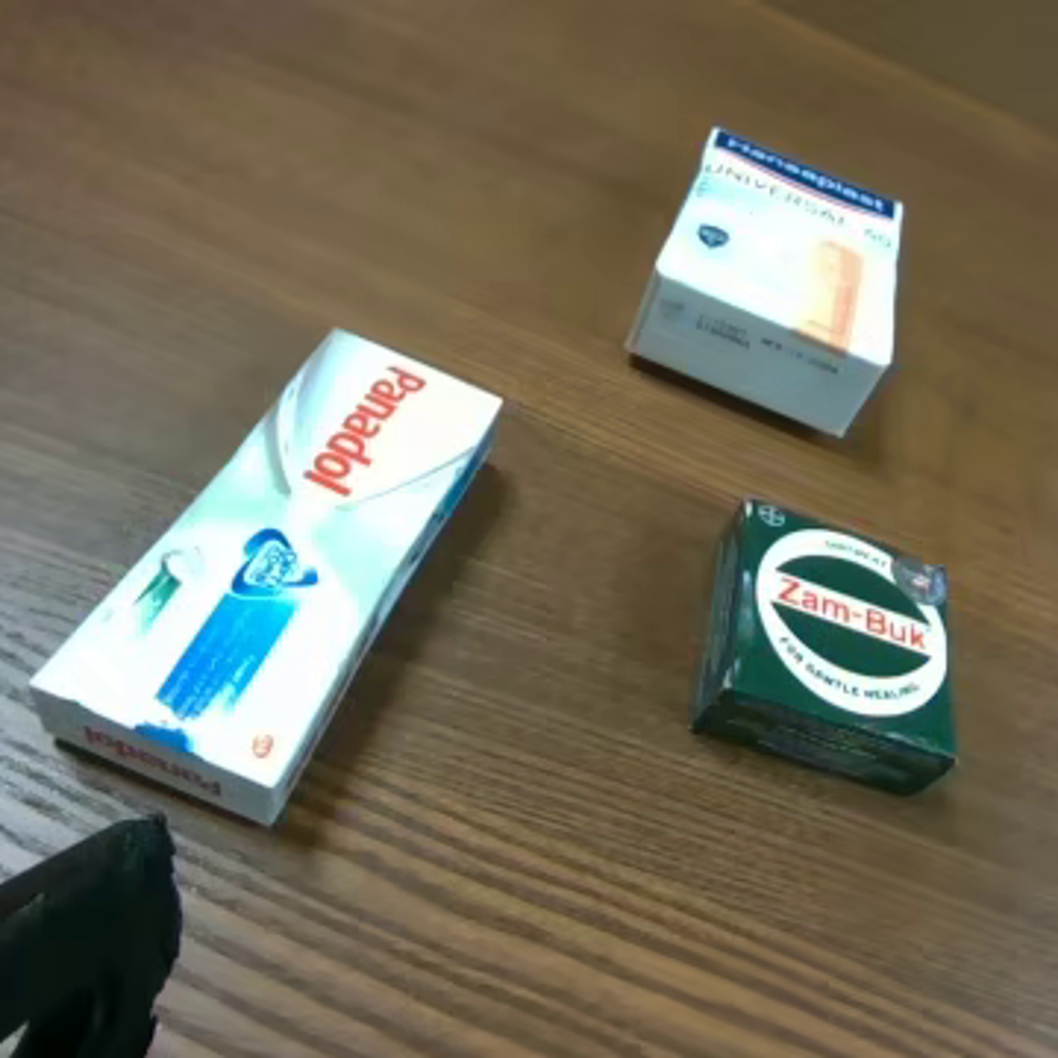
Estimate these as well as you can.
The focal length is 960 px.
What's the depth of the white box at 771,280 in this frame? Give it in metres. Roughly is fine.
Answer:
0.30 m
the Zam-Buk tin, width
Give it in metres. Roughly is fine.
Answer:
0.06 m
0.1 m of clearance, enough for the white box at 771,280?
Answer:
yes
I'd like to know which is nearer the camera: the Panadol box at 274,574 or the Zam-Buk tin.
Answer:
the Panadol box
